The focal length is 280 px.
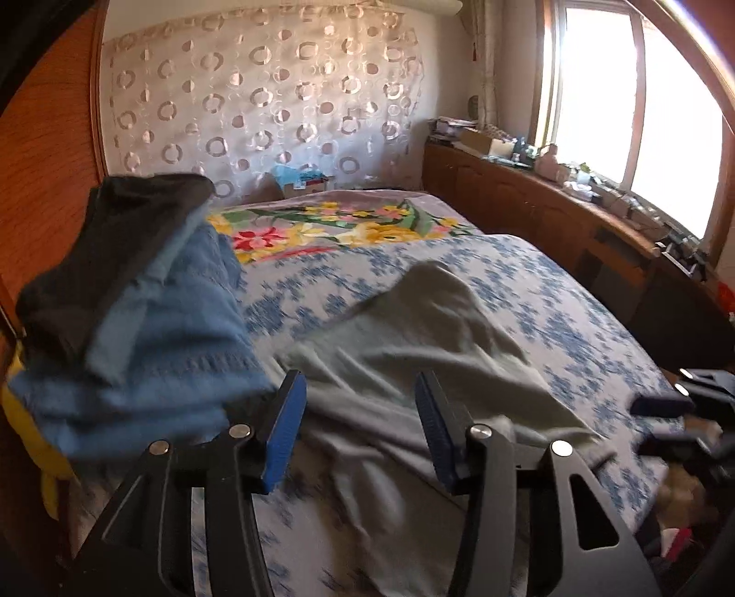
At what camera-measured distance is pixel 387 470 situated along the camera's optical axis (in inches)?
6.48

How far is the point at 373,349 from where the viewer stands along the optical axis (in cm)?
25.3

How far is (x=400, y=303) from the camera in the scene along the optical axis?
28.3 cm

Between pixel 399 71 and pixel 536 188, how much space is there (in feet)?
4.324

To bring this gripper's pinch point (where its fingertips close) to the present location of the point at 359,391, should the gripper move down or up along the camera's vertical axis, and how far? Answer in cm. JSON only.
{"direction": "down", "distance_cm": 3.0}

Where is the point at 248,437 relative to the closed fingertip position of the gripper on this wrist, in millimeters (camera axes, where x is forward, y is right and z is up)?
(-61, -32, -1)

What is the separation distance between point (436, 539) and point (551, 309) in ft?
1.046

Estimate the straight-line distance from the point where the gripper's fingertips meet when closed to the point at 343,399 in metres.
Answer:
0.078

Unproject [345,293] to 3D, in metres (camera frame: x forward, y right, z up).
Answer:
(0.325, -0.018, 0.018)

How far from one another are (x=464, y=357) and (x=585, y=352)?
0.191 m

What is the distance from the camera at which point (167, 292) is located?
16.5cm

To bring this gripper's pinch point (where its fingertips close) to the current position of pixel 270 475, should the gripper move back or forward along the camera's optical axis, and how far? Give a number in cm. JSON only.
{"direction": "back", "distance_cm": 6.6}

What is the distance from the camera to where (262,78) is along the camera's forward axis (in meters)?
1.325

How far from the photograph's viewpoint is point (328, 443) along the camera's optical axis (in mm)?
185

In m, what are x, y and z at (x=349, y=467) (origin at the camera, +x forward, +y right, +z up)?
(0.173, -0.008, -0.108)

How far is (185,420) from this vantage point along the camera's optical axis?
0.429 feet

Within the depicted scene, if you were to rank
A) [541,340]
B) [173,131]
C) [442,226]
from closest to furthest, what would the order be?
[541,340], [442,226], [173,131]

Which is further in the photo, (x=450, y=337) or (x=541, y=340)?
(x=541, y=340)

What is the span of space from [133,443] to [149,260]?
0.124 metres

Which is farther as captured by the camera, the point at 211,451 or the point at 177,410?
the point at 177,410

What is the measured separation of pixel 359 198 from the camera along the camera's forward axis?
1.329m

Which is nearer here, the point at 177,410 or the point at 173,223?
the point at 177,410

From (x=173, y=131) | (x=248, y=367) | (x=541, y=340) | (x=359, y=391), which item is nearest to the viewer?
(x=248, y=367)

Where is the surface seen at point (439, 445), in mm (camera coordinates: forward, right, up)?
(76, 24, -41)

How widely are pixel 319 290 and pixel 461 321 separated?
0.539 ft

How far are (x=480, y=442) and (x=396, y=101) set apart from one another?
2268 mm

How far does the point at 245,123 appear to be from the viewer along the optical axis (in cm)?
149.3
